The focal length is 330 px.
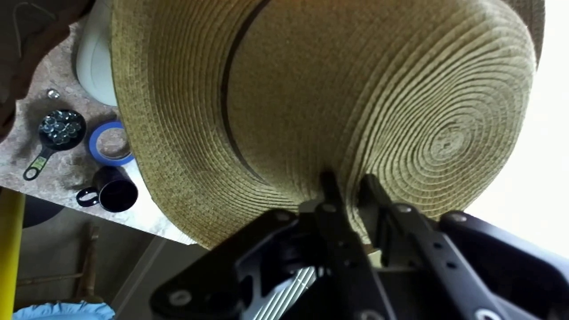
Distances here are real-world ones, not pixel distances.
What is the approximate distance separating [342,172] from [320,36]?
0.06 metres

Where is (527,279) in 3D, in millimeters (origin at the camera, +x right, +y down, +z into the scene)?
(71, 35, 96)

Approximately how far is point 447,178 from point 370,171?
0.06 meters

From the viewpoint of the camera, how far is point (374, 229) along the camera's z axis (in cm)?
12.8

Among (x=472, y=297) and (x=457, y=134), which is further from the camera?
(x=457, y=134)

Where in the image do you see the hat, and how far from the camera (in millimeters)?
[289,89], 148 millimeters

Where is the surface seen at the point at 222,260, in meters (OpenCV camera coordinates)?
(-0.019, 0.029, 0.096)

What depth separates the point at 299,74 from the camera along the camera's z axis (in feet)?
0.47

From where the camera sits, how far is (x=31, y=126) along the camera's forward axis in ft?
2.30

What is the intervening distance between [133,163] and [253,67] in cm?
77.5

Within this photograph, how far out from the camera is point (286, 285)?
117 mm

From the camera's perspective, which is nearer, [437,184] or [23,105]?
[437,184]

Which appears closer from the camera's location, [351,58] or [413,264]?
[413,264]

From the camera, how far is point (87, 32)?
0.68 m

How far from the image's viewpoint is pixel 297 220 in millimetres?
117

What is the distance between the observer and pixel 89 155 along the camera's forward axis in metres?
0.78

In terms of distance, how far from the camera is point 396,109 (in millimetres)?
140

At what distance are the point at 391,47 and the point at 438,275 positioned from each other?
0.09 metres
